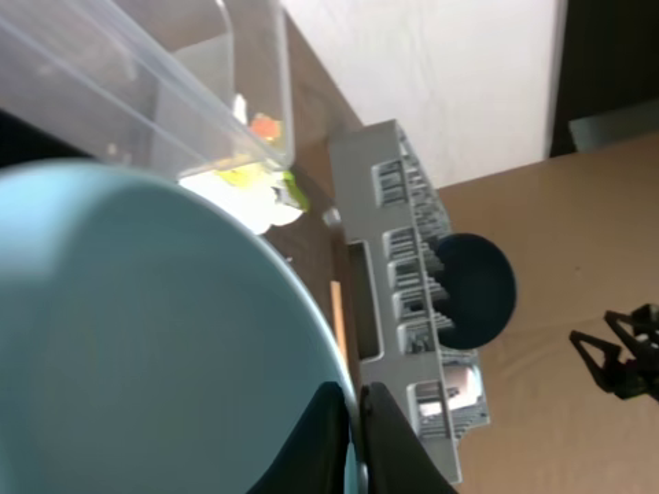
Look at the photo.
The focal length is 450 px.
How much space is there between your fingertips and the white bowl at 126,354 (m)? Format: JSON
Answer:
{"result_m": 0.076}
